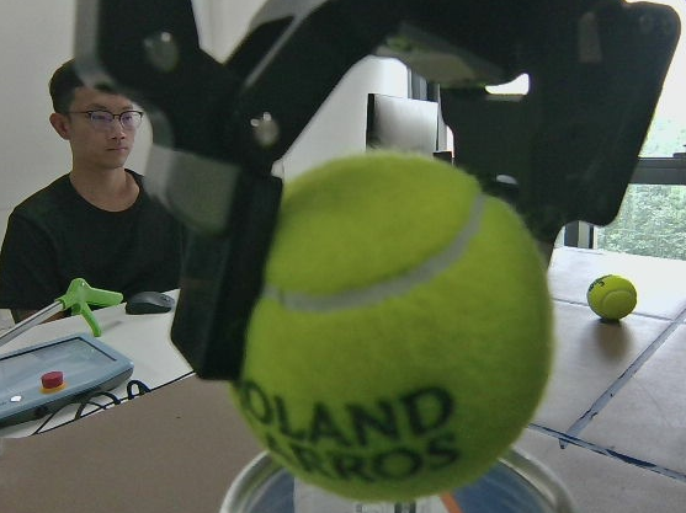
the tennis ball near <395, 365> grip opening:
7.5 cm
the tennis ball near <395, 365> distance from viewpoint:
12.9 cm
